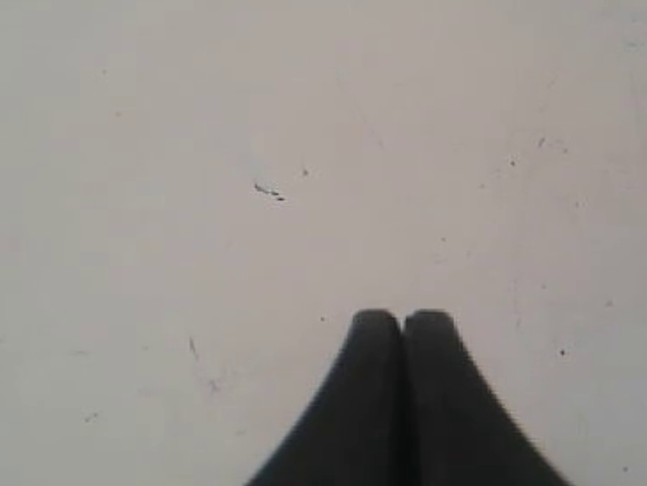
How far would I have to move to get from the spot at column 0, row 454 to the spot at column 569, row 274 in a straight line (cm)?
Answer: Straight line: 18 cm.
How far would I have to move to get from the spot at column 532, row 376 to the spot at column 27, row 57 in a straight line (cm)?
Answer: Straight line: 26 cm.
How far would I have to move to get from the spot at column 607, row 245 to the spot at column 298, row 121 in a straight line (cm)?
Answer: Straight line: 13 cm.
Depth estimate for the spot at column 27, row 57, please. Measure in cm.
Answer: Depth: 39 cm.
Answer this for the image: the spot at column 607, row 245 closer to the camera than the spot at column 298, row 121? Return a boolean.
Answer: True
